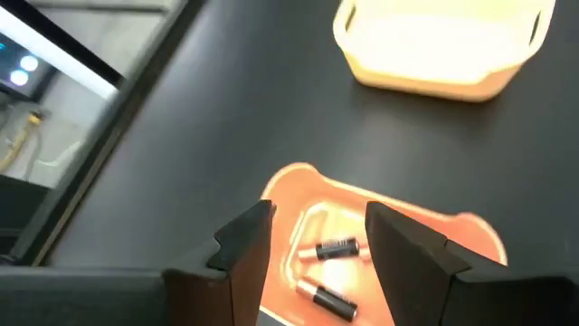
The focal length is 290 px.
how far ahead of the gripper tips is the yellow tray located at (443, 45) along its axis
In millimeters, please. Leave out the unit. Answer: 194
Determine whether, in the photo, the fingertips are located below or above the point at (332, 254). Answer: above
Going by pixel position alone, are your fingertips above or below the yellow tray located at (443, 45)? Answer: below
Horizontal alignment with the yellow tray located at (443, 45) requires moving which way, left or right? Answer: right
